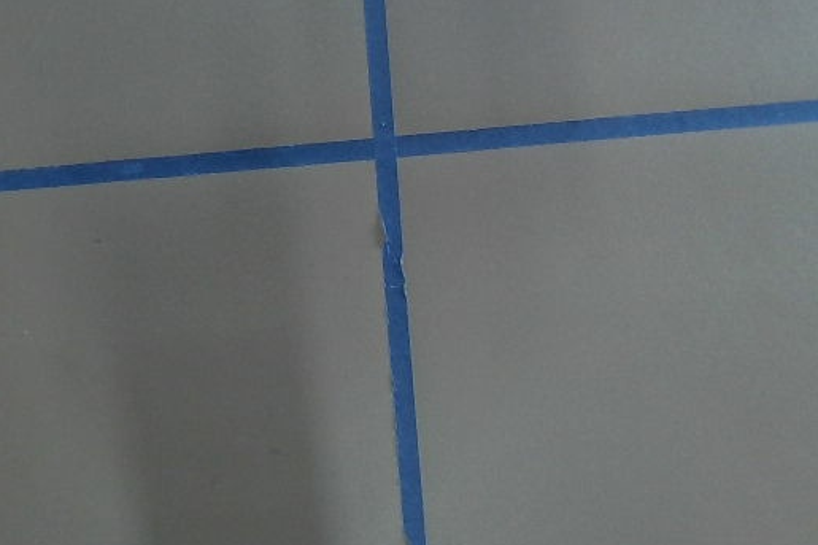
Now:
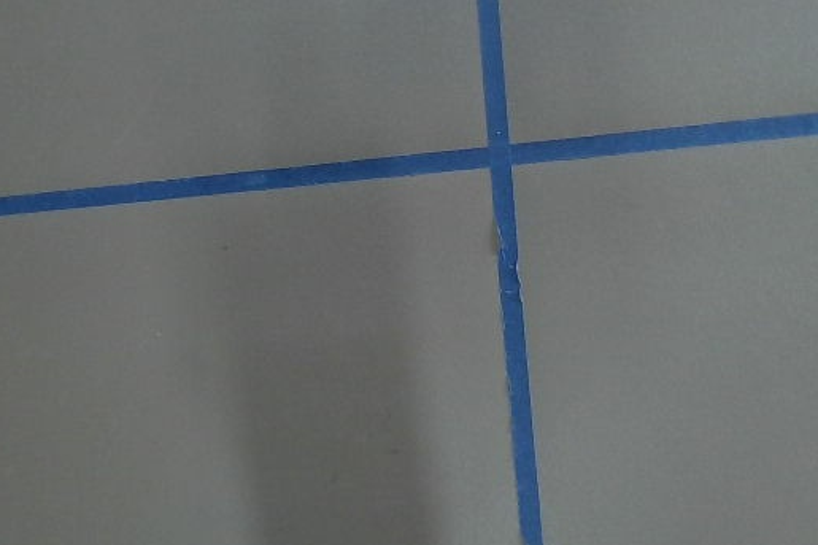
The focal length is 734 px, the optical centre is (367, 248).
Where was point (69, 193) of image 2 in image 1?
out of view
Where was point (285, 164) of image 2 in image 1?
[162, 153]
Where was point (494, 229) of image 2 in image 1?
[379, 223]
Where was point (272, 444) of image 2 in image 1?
[148, 446]
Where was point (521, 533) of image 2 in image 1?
[405, 531]
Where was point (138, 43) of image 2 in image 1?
[4, 21]
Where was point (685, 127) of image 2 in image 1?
[567, 122]
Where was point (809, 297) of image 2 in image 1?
[683, 292]
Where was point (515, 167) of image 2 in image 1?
[400, 159]
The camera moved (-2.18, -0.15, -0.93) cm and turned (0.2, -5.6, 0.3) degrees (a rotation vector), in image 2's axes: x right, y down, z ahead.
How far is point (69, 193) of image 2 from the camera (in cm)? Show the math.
In image 1: out of view, so can't triangulate
Estimated depth ≈ 38.1 cm
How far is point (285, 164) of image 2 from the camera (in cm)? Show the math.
In image 1: (162, 153)
Lens distortion: small
With the camera's turn undone = (162, 153) rotated by (-0.2, 5.6, -0.3) degrees = (237, 159)
Disparity in x = 237 − 285 = -48 px
Pixels from centre = 237 − 367 = -130 px
Depth = (focal length × move right − pixels from centre × move ahead) ÷ disparity = (734 × (-2.18) − (-130) × (-0.93)) ÷ (-48) = (-1600.12 − 120.9) ÷ (-48) = -1721.02 ÷ (-48) = 35.9 cm
